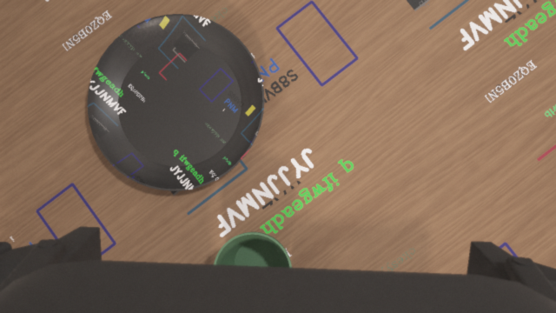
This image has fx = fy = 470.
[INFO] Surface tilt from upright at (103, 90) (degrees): 56
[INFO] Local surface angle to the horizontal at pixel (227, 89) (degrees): 0
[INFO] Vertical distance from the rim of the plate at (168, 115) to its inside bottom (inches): 0.6
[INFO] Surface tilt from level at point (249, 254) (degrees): 0
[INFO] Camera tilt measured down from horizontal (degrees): 85
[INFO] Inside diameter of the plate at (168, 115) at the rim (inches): 6.4
